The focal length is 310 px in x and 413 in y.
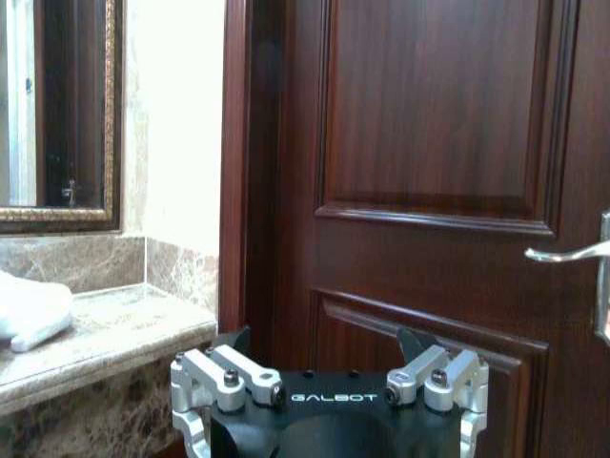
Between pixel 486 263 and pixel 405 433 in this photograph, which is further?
pixel 486 263

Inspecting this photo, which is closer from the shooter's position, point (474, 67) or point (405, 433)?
point (405, 433)

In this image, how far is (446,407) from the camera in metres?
0.112

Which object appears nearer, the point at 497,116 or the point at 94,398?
the point at 497,116

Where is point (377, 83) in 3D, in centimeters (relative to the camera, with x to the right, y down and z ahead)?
(14.0, -22.0, 60.7)

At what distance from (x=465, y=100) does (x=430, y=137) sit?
2.73 inches

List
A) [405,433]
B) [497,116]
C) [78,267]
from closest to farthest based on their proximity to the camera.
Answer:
[405,433] → [497,116] → [78,267]

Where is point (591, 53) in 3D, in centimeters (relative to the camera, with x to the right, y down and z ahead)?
(38.9, -18.3, 42.1)

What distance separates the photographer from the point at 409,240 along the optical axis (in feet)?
1.889

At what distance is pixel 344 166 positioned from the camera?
0.654 m

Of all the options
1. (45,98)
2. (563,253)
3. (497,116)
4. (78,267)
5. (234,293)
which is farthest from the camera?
(45,98)

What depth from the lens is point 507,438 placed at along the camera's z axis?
485 millimetres

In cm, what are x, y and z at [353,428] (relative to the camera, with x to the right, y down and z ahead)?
(1.6, 5.0, 10.5)

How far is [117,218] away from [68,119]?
1139mm

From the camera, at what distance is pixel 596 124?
0.419 m

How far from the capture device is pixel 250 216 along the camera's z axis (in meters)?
0.702

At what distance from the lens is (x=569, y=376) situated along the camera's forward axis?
43.7cm

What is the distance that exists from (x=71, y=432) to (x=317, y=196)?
564mm

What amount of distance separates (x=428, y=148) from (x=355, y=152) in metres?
0.145

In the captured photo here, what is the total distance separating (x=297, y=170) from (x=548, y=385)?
0.542 metres

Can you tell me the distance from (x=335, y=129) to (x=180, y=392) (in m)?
0.583

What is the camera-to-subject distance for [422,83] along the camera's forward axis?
55.6 cm

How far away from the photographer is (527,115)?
1.522ft
